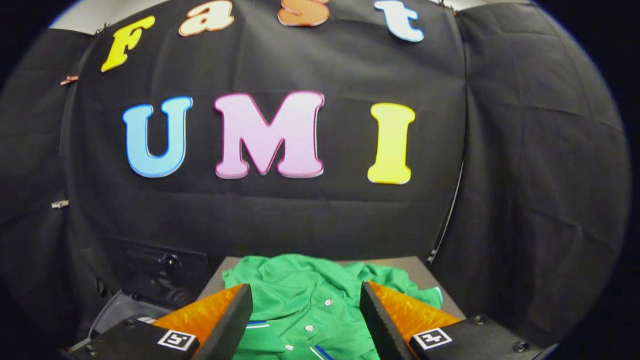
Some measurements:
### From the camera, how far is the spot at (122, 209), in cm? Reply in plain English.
The spot at (122, 209) sits 68.0 cm from the camera.

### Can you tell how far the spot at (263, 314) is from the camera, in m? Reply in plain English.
In this image, the depth of the spot at (263, 314) is roughly 0.215 m.

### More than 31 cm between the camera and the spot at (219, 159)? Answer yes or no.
Yes.

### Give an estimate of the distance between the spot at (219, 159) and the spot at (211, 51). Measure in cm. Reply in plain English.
The estimated distance from the spot at (211, 51) to the spot at (219, 159) is 47.6 cm.

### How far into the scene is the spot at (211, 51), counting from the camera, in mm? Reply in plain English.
The spot at (211, 51) lies at roughly 628 mm from the camera.

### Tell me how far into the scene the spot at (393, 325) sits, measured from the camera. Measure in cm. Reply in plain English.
Relative to the camera, the spot at (393, 325) sits at a depth of 8.0 cm.

